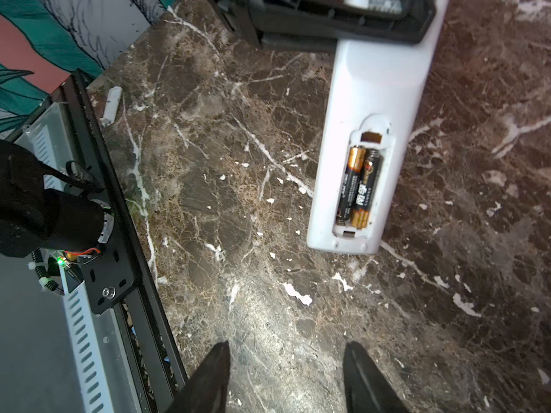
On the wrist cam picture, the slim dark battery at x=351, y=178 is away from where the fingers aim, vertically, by 4.2 cm up.
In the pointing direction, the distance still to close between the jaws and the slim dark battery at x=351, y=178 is 7.6 cm.
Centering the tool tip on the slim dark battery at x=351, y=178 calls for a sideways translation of 4.1 cm right.
